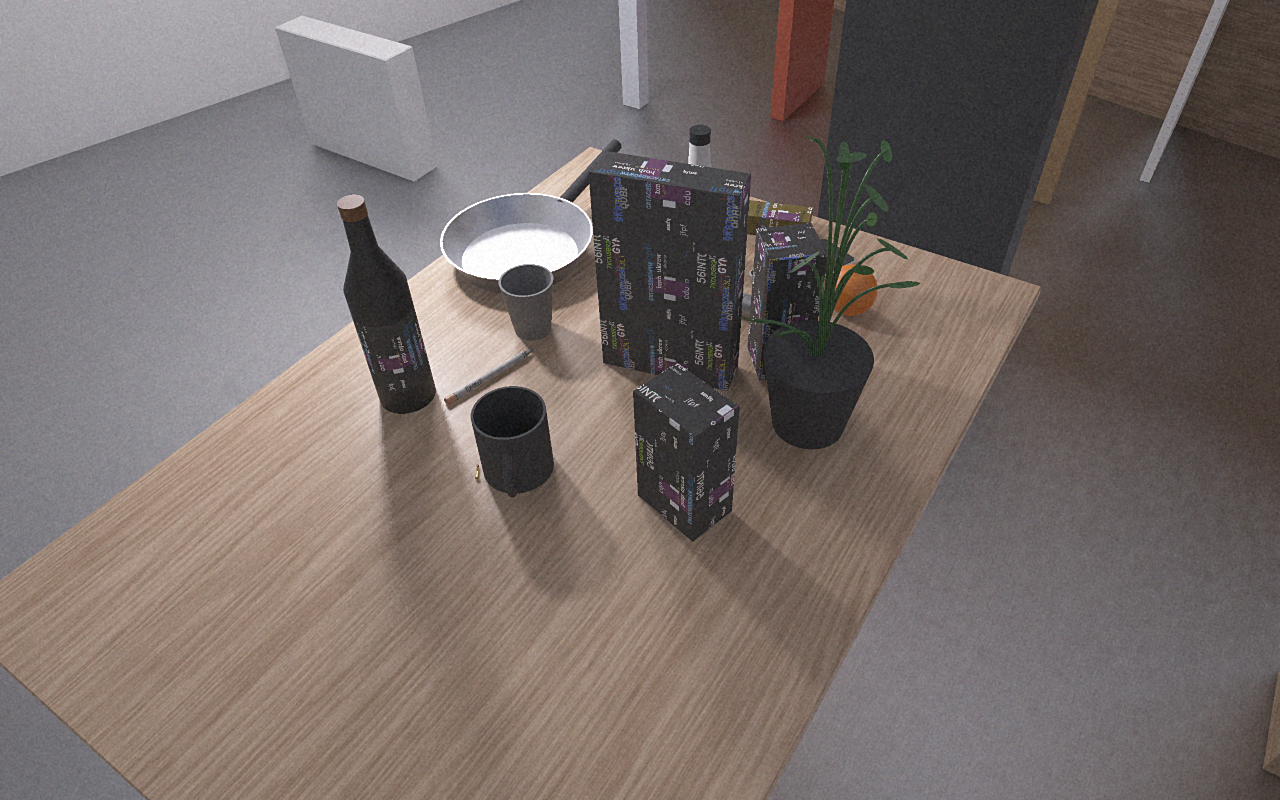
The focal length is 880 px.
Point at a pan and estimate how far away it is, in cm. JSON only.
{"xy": [520, 233], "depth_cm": 145.5}
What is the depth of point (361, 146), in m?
3.333
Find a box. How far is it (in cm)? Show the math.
Pixel: (670, 264)
Edges: (596, 266), (743, 276)
Apparent size = √((743 − 596)² + (276 − 266)²) = 147 px
Actual size ≈ 18.9 cm
Distance from the camera = focal length × actual size ÷ apparent size = 880 × 18.9 ÷ 147 = 113.1 cm
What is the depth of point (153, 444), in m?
2.355
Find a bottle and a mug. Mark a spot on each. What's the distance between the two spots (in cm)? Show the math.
Bottle: pixel (384, 316), depth ≈ 105.3 cm
Mug: pixel (517, 453), depth ≈ 101.5 cm
Offset across the image ≈ 23.2 cm
Depth offset = 105.3 − 101.5 = 3.8 cm
Straight-line distance = √(offset across the image² + depth offset²) = √(23.2² + 3.8²) = 23.5 cm
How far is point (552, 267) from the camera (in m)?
1.385
